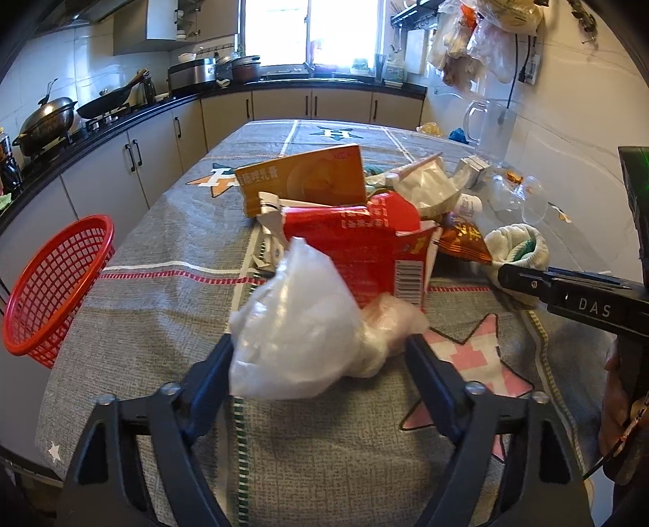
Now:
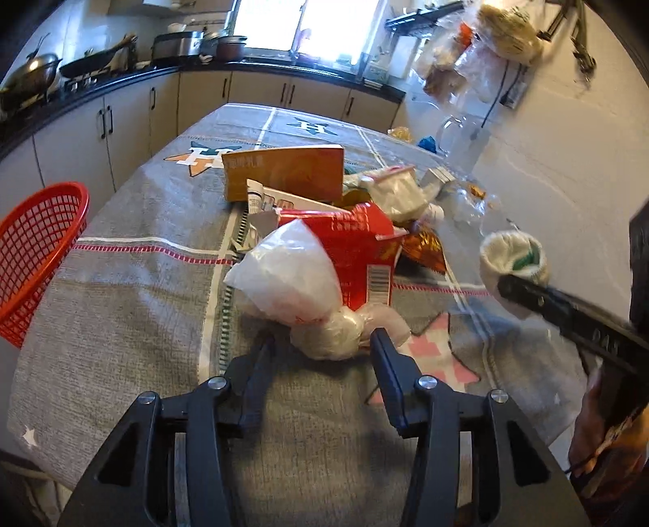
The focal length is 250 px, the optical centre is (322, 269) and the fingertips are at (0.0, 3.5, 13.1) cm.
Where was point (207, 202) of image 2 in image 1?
[230, 221]
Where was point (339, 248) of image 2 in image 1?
[357, 247]
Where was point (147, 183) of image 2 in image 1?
[169, 209]
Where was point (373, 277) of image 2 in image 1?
[402, 274]
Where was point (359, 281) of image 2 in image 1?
[385, 280]
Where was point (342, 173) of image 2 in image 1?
[363, 173]
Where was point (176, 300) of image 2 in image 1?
[195, 324]
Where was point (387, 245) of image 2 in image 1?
[414, 241]
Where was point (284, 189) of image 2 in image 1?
[303, 199]
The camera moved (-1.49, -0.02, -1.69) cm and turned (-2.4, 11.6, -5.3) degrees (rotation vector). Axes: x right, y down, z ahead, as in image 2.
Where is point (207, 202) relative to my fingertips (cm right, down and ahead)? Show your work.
Match in image 1: (230, 221)
Lens distortion: too large to triangulate
Depth ≈ 20.7 cm
Right of the camera ≈ -10.6 cm
Down from the camera ≈ -6.2 cm
From the fingertips = (right, down, depth) - fingertips = (-10.6, -6.2, 20.7) - (0.0, 3.5, 13.1) = (-10.6, -9.7, 7.6) cm
Between the fingers? no
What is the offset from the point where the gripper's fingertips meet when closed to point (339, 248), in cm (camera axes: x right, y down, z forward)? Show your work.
Match in image 1: (357, 247)
Lens distortion: small
With the camera's turn undone = (357, 247) rotated by (2.4, -11.6, 5.3) degrees = (309, 238)
Shift in x = 309 - 339 = -30 px
Pixels from centre = 309 - 322 = -13 px
Depth = (focal length * move right - pixels from centre * move ahead) / shift = (250 * (-1.49) - (-13) * (-1.69)) / (-30) = (-372.5 - 21.97) / (-30) = -394.47 / (-30) = 13.1 cm
Right of the camera = (x - centre x) * depth / focal length = (339 - 322) * 13.1 / 250 = 0.9 cm
Down from the camera = (y - centre y) * depth / focal length = (248 - 269) * 13.1 / 250 = -1.1 cm
From the fingertips = (right, down, depth) - fingertips = (0.9, -1.1, 13.1) - (0.0, 3.5, 13.1) = (0.9, -4.6, 0.0) cm
Between the fingers? no
